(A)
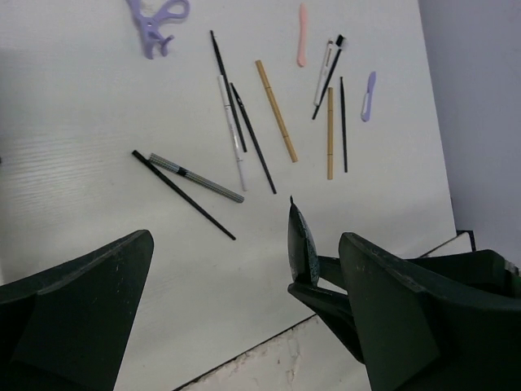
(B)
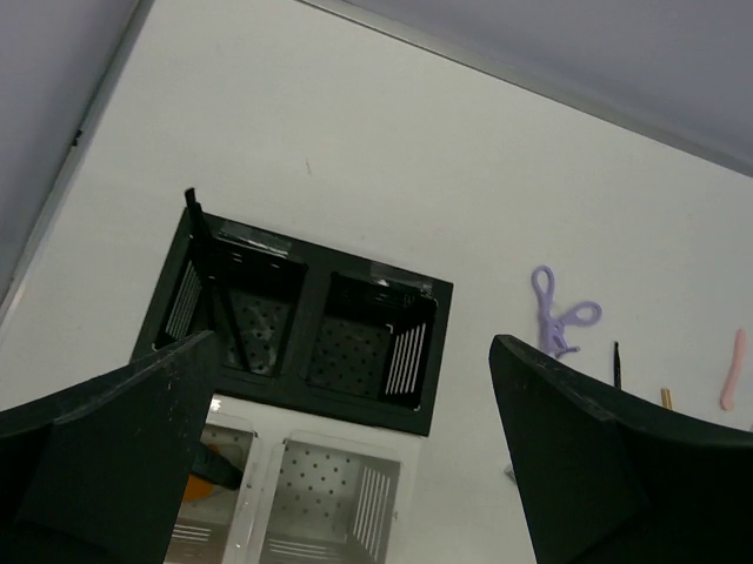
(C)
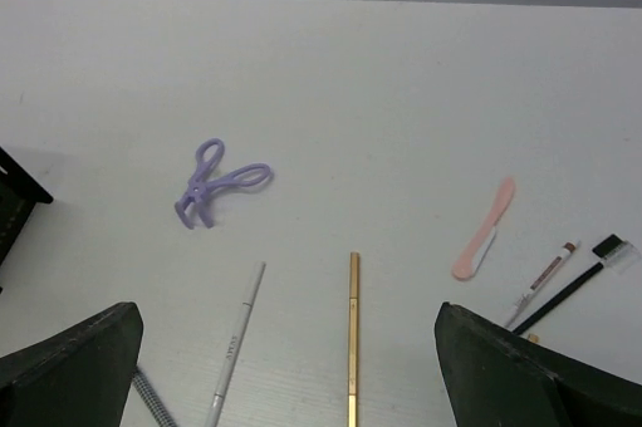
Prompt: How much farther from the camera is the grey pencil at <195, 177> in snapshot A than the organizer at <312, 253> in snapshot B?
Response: 76 mm

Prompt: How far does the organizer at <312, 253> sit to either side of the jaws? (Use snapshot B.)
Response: 34 mm to the left

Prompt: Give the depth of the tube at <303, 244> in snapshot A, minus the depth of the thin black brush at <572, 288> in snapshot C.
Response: -146 mm

